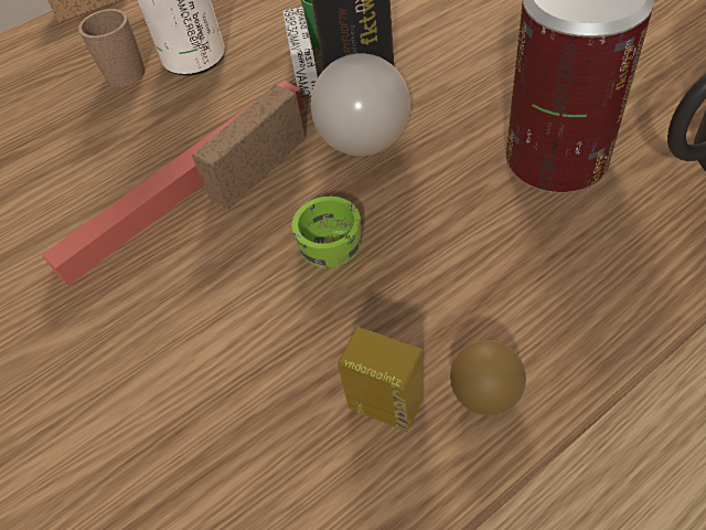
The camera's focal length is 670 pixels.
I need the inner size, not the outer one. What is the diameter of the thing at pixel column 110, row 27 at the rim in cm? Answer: 3.3
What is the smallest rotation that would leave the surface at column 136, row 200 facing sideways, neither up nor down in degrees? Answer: 89
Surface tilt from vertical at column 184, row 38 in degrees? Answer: 0
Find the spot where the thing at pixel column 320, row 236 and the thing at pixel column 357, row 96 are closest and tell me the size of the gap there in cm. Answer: 3.9
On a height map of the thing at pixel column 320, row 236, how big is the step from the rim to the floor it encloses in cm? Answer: 1.6
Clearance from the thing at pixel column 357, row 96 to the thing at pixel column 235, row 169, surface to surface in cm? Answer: 1.1
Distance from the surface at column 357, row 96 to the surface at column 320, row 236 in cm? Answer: 9.0
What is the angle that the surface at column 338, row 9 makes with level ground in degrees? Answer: 90
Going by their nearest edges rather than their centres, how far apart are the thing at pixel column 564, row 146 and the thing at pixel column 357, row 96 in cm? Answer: 6.5
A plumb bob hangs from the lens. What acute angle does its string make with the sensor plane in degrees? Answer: 52
